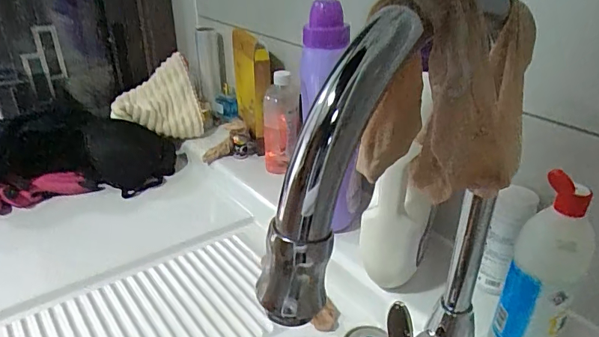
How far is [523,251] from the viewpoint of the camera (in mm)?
415

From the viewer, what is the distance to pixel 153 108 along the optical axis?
909 mm

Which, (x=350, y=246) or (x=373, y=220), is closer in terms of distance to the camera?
(x=373, y=220)

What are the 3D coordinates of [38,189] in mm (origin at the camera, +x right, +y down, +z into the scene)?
(-439, 35, 747)

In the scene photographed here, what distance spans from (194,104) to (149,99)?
9.1 centimetres

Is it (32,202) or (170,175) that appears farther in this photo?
(170,175)

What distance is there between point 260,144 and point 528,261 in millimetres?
535

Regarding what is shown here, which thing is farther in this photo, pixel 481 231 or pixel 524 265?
pixel 524 265

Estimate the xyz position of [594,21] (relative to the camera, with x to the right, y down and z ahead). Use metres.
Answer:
(0.231, -0.115, 0.346)

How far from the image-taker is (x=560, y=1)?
325 millimetres

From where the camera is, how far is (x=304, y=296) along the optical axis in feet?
0.58

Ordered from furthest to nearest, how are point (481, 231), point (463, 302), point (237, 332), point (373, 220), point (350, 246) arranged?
point (350, 246)
point (237, 332)
point (373, 220)
point (463, 302)
point (481, 231)

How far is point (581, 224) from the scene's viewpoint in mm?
380

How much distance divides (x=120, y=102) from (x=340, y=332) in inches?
23.91

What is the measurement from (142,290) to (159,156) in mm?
333

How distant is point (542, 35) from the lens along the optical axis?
359mm

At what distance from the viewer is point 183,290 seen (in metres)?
0.59

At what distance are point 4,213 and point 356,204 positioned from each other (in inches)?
22.57

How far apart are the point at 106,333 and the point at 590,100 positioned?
0.57 m

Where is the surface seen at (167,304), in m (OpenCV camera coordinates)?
(-0.171, 0.176, 0.573)

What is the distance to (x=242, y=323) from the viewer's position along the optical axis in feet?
1.78

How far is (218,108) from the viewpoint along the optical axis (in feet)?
3.20

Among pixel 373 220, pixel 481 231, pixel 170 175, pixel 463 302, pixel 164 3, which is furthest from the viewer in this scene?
pixel 164 3
